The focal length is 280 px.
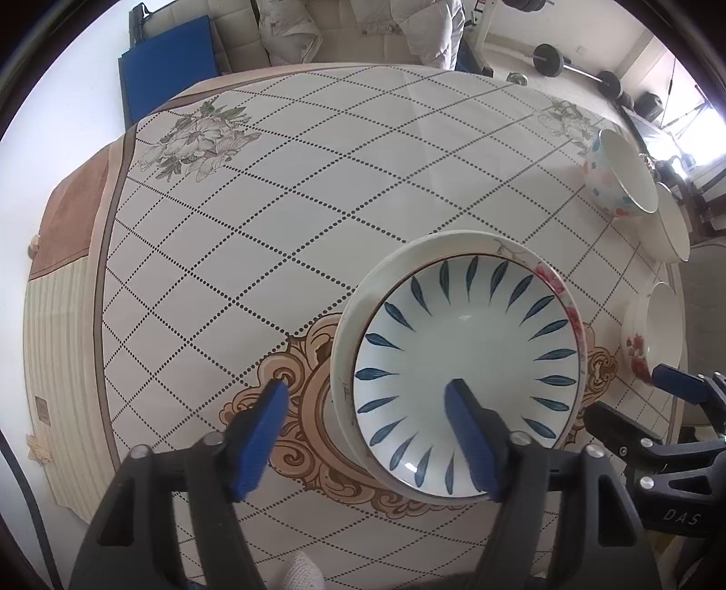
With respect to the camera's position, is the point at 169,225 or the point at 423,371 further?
the point at 169,225

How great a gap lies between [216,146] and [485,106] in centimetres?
32.6

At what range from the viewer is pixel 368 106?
250 mm

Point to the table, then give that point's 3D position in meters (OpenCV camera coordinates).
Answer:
[318, 182], at (-0.043, -0.119, 0.238)

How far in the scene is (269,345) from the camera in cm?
22.1

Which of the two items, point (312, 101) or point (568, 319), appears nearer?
point (568, 319)

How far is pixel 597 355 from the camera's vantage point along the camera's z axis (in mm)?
216

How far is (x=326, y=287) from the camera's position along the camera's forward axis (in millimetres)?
227

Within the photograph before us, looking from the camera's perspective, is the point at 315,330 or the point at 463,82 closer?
the point at 315,330

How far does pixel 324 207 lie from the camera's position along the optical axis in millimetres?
235

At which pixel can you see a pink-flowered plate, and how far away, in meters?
[395,272], 0.179 meters

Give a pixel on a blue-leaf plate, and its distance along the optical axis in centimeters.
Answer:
[468, 368], 19.8 centimeters

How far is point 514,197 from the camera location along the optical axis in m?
0.236

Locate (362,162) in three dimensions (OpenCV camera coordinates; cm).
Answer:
(-0.2, -14.1, 24.0)

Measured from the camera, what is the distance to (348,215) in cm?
23.4

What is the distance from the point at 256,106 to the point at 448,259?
0.966ft

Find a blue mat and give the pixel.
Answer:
(168,59)

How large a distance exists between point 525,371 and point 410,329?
103 mm

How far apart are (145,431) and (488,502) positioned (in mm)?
363

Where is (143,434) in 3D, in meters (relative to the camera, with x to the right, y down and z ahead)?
(-0.244, 0.138, 0.210)

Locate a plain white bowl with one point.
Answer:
(672, 223)

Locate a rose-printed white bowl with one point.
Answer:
(654,327)

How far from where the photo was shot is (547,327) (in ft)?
0.622
